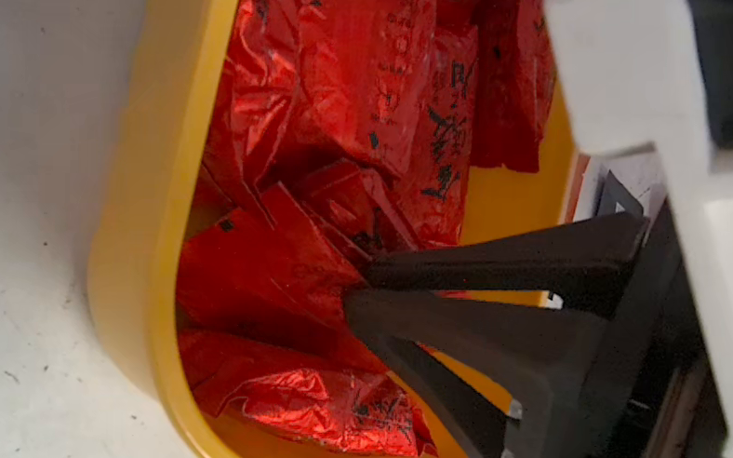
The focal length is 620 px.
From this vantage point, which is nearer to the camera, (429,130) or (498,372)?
(498,372)

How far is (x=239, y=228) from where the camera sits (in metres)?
0.18

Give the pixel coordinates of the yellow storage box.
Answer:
(142, 173)

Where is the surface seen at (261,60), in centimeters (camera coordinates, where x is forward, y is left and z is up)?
(17.1, 2.7, 3.9)

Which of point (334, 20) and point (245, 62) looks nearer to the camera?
point (245, 62)

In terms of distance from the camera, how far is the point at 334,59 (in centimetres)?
19.7

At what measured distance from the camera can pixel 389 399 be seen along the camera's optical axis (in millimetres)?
190

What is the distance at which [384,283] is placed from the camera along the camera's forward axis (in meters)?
0.20

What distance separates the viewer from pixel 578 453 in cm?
13.5

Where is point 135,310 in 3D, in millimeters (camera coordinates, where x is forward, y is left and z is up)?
(135, 51, -17)

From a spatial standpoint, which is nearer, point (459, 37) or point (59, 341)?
point (59, 341)

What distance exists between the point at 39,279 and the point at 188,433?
71 millimetres

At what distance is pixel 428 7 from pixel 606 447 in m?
0.14

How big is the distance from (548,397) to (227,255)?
9.9 centimetres

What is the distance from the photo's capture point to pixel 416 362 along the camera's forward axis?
179mm

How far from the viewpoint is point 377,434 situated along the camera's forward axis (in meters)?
0.18

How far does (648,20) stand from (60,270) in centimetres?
15.7

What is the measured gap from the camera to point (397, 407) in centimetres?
19.3
